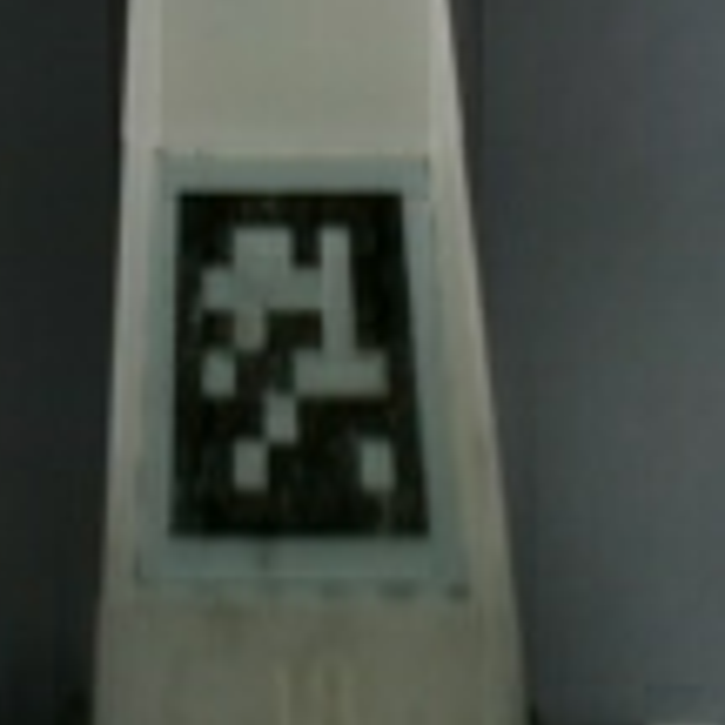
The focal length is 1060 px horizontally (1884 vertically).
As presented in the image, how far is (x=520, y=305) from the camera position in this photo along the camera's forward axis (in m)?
0.341

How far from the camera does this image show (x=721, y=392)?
0.366 m

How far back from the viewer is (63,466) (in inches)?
13.84

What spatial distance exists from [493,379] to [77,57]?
148 mm

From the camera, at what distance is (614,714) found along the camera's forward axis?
0.436 metres

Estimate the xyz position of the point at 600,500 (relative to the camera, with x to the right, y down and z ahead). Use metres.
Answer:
(0.081, 0.026, 0.383)

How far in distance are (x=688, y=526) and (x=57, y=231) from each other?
227 mm

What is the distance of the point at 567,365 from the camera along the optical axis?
13.95 inches

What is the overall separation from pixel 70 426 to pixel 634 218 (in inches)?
7.15

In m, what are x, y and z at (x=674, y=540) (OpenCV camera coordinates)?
(0.109, 0.035, 0.396)

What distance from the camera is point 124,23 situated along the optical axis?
0.284m

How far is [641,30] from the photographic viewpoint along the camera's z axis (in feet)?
0.993

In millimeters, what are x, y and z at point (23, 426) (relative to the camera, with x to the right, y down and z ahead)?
(-112, 12, 342)

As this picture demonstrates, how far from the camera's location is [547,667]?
1.380ft

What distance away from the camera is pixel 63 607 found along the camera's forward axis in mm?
382
